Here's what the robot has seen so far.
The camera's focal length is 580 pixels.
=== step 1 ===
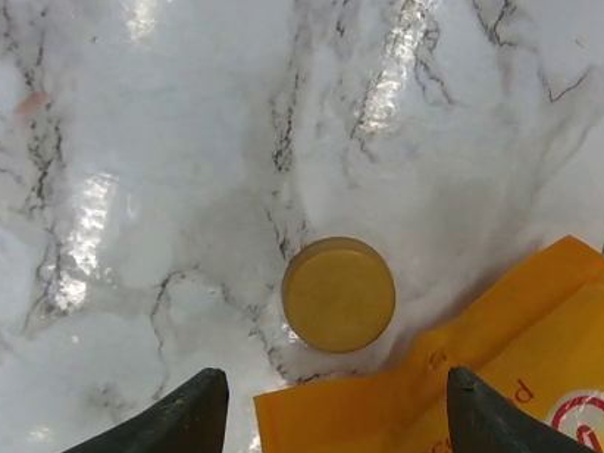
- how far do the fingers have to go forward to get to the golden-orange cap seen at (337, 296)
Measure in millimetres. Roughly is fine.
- ~49 mm
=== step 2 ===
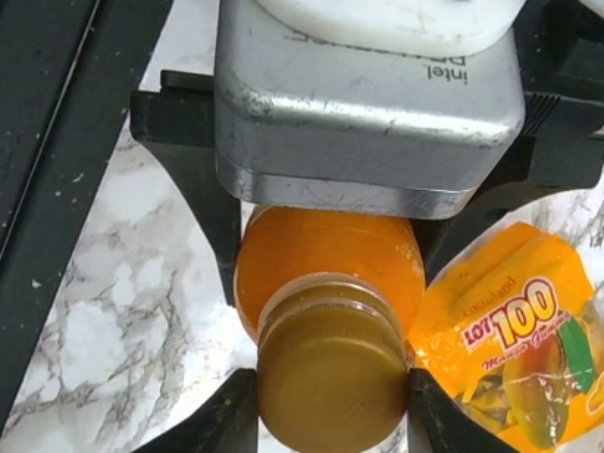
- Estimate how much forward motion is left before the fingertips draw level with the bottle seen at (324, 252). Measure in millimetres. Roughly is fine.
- ~37 mm
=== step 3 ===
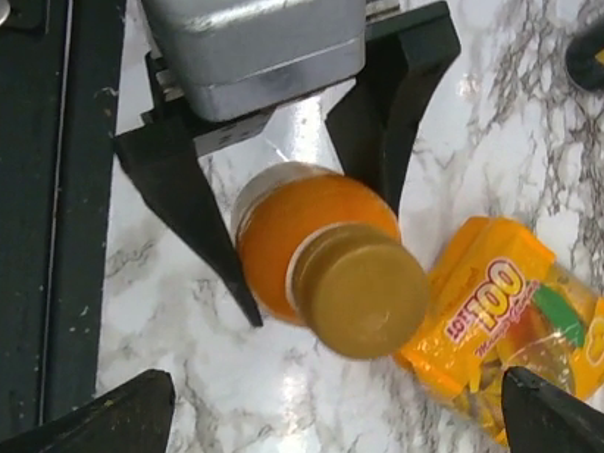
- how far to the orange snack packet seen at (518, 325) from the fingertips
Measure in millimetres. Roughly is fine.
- ~285 mm
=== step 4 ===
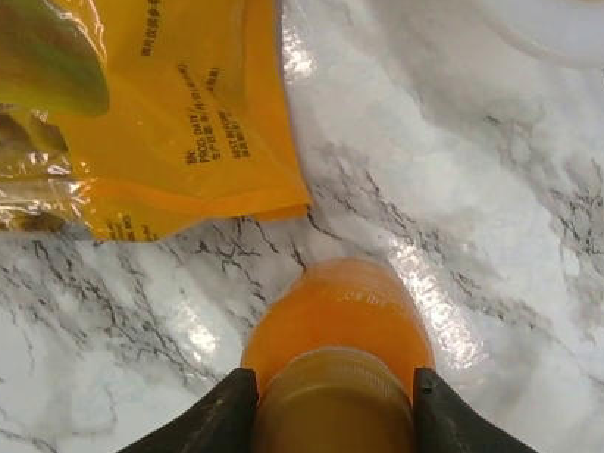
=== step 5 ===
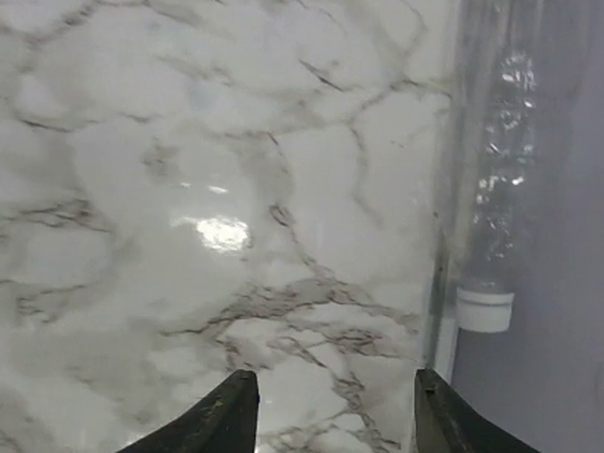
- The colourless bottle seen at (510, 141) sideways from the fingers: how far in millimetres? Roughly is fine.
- 90 mm to the right
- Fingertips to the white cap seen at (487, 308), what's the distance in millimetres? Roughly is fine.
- ~180 mm
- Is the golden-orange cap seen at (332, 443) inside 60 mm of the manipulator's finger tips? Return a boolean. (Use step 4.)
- true
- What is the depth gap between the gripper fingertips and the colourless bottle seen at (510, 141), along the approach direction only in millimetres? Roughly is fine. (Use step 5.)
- ~188 mm
